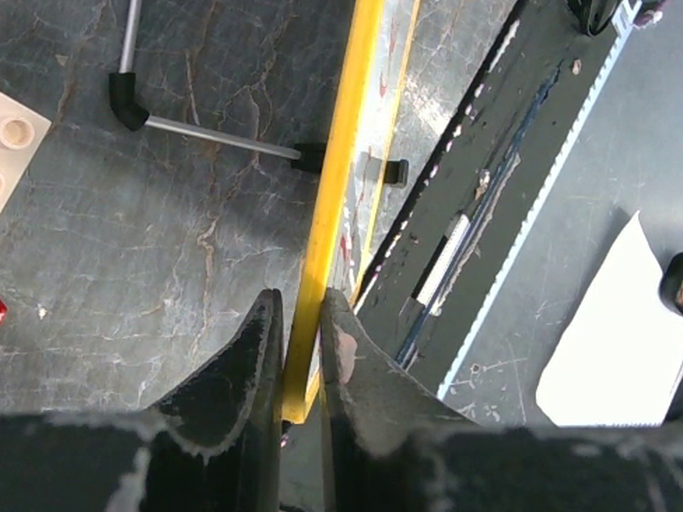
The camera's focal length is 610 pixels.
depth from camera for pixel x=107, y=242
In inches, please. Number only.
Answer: 10.4
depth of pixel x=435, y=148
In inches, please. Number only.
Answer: 15.6
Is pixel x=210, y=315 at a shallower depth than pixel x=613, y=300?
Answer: yes
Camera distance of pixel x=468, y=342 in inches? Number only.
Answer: 18.3
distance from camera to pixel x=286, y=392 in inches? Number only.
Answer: 3.4
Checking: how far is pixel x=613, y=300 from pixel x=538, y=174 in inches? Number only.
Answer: 8.0
